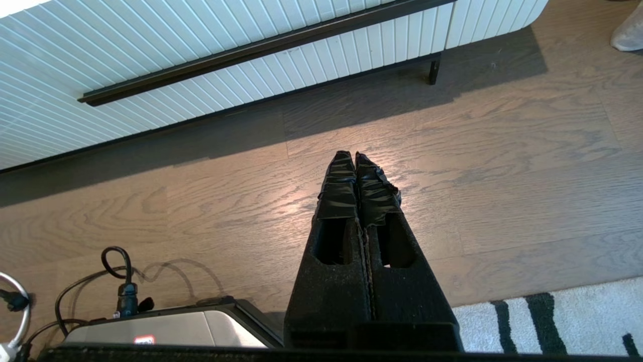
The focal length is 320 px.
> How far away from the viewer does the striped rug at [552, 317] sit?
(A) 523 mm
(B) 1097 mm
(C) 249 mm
A
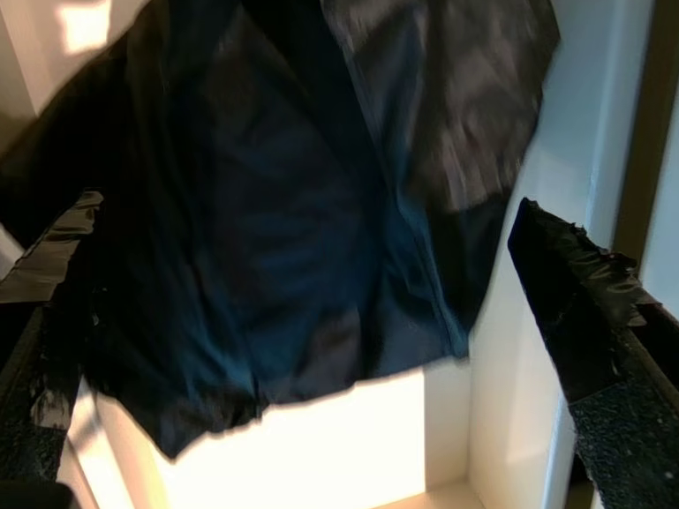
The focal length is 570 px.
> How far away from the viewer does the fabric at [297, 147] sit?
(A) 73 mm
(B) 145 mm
B
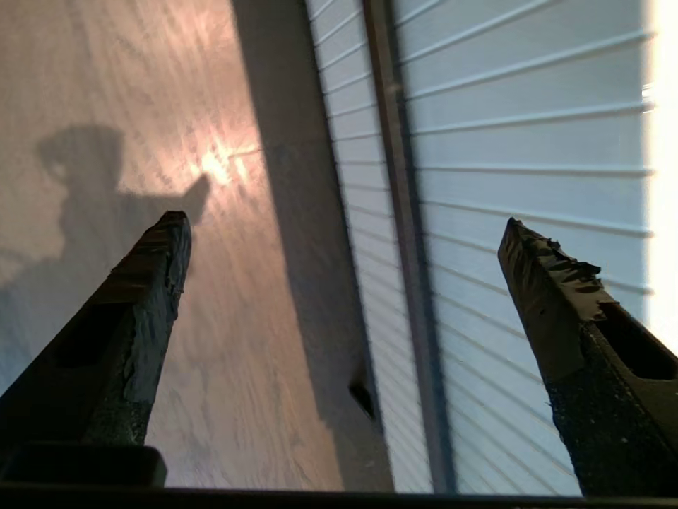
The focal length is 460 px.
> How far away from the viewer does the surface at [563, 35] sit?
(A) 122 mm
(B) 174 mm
B
